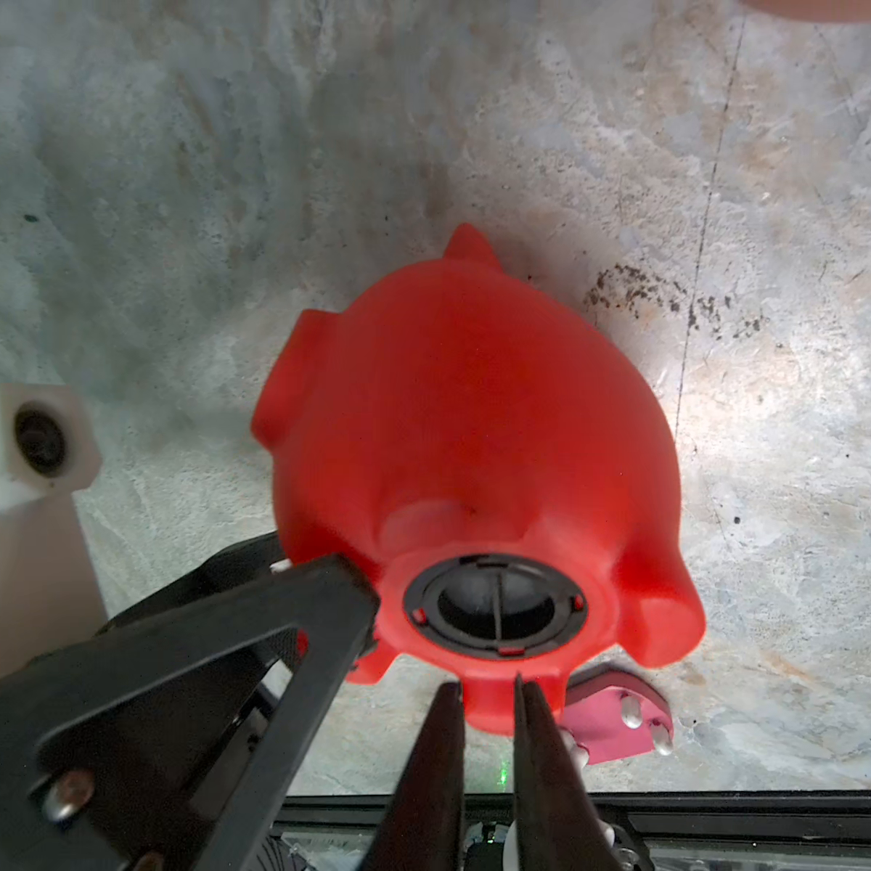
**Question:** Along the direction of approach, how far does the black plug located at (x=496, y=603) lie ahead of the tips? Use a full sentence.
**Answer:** For the fingertips to be even with the black plug located at (x=496, y=603), the arm must advance 0.028 metres.

